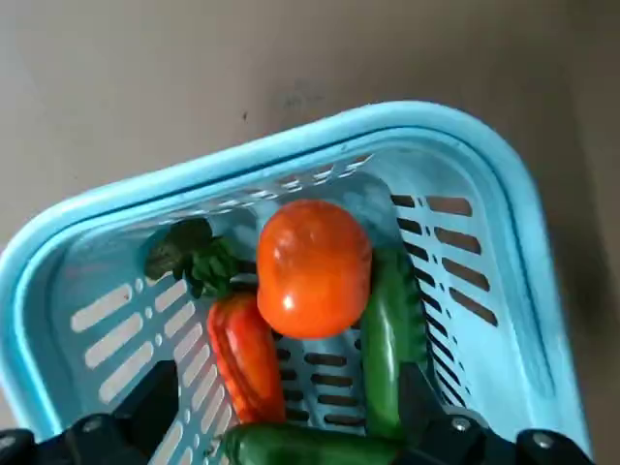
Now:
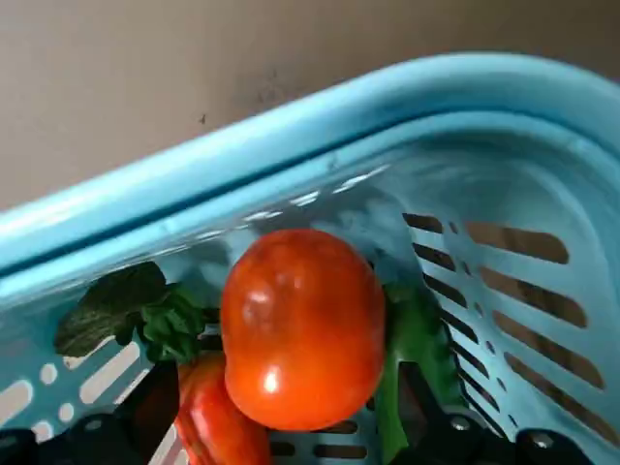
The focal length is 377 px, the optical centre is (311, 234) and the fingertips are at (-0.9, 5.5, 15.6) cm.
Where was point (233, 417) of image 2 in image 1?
[256, 336]
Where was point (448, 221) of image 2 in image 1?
[416, 197]
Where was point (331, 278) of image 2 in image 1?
[335, 233]
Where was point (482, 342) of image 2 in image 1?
[437, 285]
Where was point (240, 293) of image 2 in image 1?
[272, 238]
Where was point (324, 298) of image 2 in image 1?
[329, 246]
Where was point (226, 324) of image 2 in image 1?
[261, 260]
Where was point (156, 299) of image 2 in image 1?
[204, 246]
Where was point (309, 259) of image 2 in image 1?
[321, 219]
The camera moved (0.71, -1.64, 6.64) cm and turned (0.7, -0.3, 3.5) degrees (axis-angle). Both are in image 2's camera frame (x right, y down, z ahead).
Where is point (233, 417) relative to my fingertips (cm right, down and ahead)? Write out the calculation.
In image 1: (256, 336)
Lens distortion: small
With the camera's turn undone = (256, 336) rotated by (-0.7, 0.3, -3.5) degrees = (264, 344)
Parallax in y = 344 - 417 = -73 px
Pixels from centre = 344 - 234 = 110 px
Depth = (focal length * move down - pixels from centre * move ahead) / parallax = (377 * (-1.64) - 110 * 6.64) / (-73) = (-618.28 - 730.4) / (-73) = -1348.68 / (-73) = 18.5 cm
Right of the camera = (x - centre x) * depth / focal length = (233 - 311) * 18.5 / 377 = -3.8 cm
Down from the camera = (y - centre y) * depth / focal length = (417 - 234) * 18.5 / 377 = 9.0 cm
From the fingertips = (right, down, depth) - fingertips = (-3.8, 9.0, 18.5) - (-0.9, 5.5, 15.6) = (-2.9, 3.5, 2.9) cm
Between the fingers? no
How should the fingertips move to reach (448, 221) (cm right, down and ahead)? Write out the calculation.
In image 1: (416, 197)
Lens distortion: small
With the camera's turn undone = (416, 197) rotated by (-0.7, 0.3, -3.5) degrees = (416, 195)
Parallax in x = 416 - 448 = -32 px
Pixels from centre = 416 - 311 = 105 px
Depth = (focal length * move right - pixels from centre * move ahead) / parallax = (377 * 0.71 - 105 * 6.64) / (-32) = (267.67 - 697.2) / (-32) = -429.53 / (-32) = 13.4 cm
Right of the camera = (x - centre x) * depth / focal length = (448 - 311) * 13.4 / 377 = 4.9 cm
Down from the camera = (y - centre y) * depth / focal length = (221 - 234) * 13.4 / 377 = -0.5 cm
From the fingertips = (right, down, depth) - fingertips = (4.9, -0.5, 13.4) - (-0.9, 5.5, 15.6) = (5.8, -6.0, -2.2) cm
Between the fingers? no
